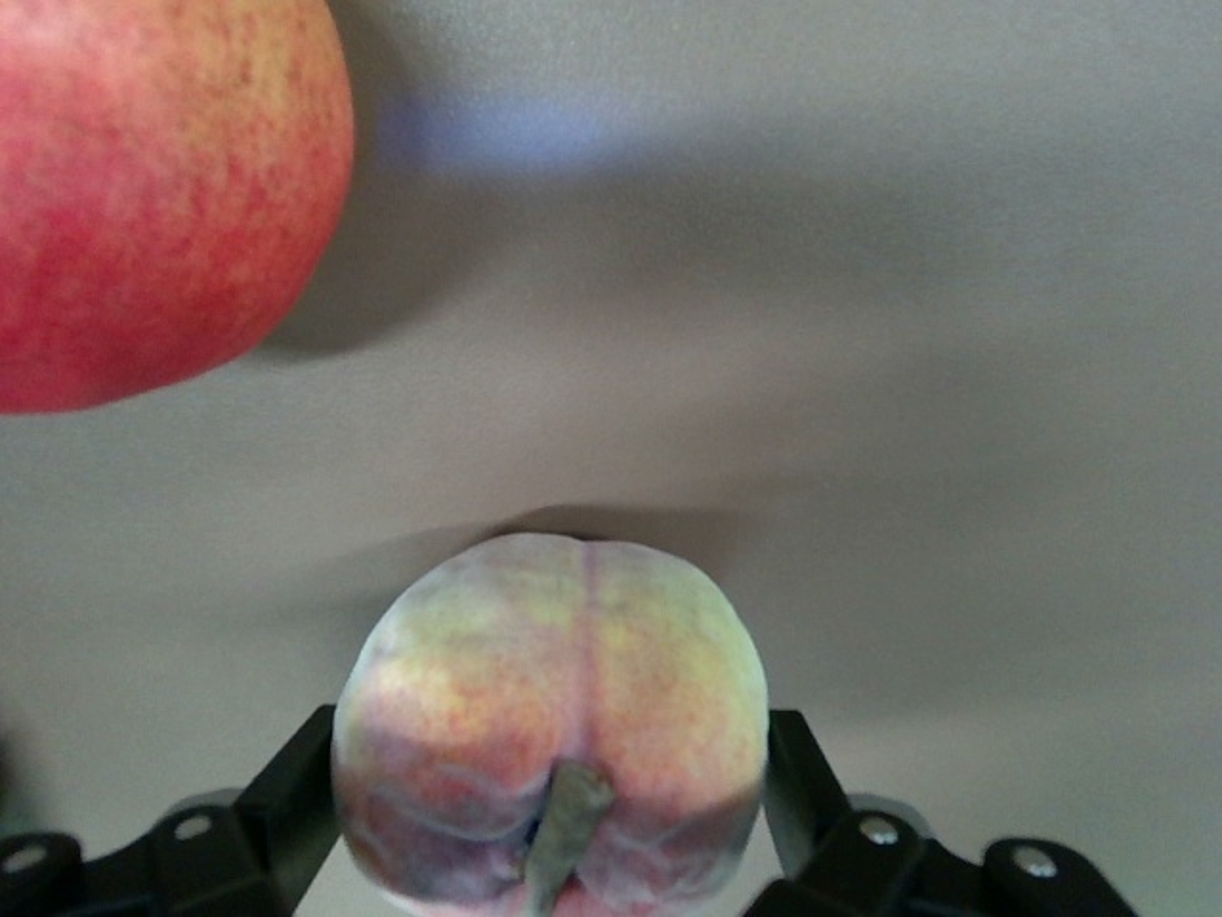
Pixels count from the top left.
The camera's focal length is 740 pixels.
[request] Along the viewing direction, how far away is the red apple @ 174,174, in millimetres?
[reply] 76 millimetres
